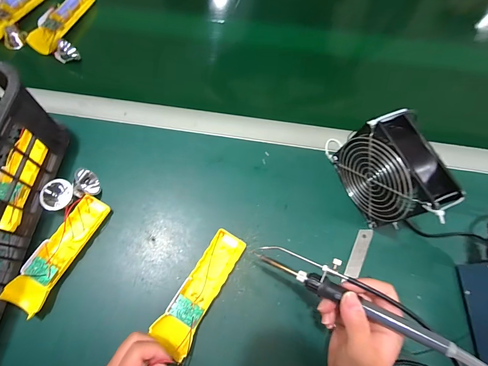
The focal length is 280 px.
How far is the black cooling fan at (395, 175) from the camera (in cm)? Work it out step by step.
Edges: (375, 118), (443, 223)
Real size ≈ 16.5 cm
Apparent size = √((443 − 375)² + (223 − 118)²) = 125 px
Depth = focal length × real size ÷ apparent size = 280 × 16.5 ÷ 125 = 37.0 cm
